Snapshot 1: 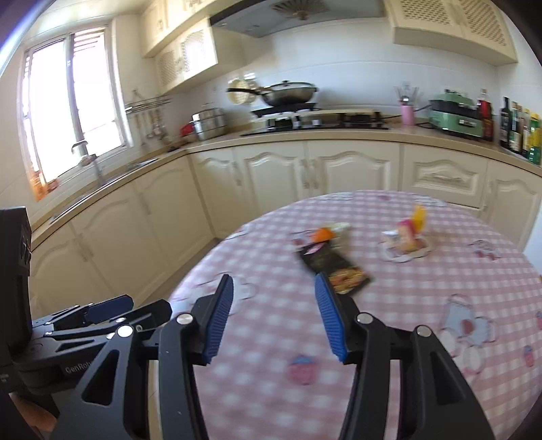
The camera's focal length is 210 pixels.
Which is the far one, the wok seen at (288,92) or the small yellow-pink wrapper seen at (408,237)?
The wok.
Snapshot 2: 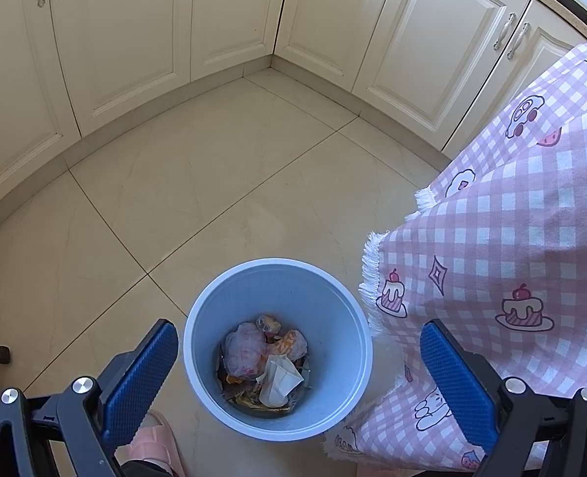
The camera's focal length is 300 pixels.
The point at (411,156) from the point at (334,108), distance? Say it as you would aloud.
Thirty-six centimetres.
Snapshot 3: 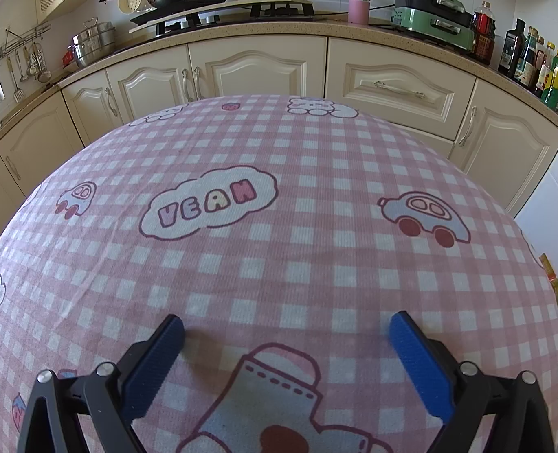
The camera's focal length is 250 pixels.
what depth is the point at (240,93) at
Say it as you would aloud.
Sixty-eight centimetres.
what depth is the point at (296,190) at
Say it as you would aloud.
Seventeen centimetres.
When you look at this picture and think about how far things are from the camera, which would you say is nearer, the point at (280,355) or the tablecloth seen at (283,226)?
The point at (280,355).
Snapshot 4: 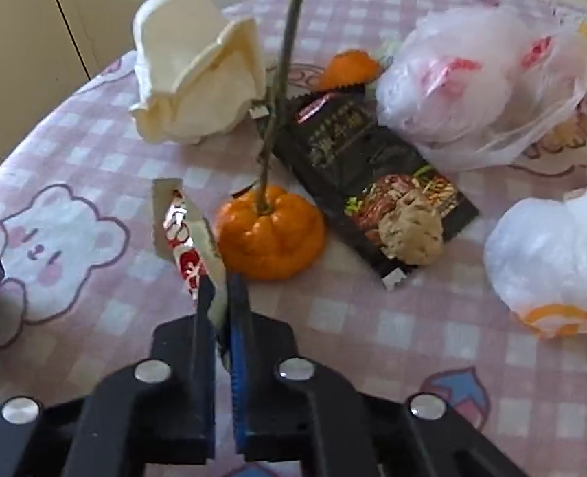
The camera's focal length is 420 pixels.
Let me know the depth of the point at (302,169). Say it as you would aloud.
Eighteen centimetres.
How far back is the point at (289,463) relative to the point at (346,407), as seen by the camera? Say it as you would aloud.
Four centimetres.
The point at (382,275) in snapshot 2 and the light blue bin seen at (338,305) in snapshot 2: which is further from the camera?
The light blue bin seen at (338,305) in snapshot 2.
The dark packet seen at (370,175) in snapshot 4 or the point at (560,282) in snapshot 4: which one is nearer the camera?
The point at (560,282) in snapshot 4.
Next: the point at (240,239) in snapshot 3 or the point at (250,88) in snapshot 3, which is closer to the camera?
The point at (240,239) in snapshot 3.
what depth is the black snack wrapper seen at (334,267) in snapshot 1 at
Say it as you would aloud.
Twenty-five centimetres.
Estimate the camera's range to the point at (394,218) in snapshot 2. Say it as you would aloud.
Eighty-eight centimetres.
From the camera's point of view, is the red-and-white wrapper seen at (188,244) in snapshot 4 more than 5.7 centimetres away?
Yes.
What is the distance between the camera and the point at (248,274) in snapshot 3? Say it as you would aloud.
Thirteen centimetres.
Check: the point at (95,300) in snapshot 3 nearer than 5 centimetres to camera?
No.
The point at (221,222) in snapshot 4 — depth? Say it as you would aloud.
Fifteen centimetres.
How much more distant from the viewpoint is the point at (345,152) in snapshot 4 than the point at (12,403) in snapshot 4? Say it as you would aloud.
Eleven centimetres.
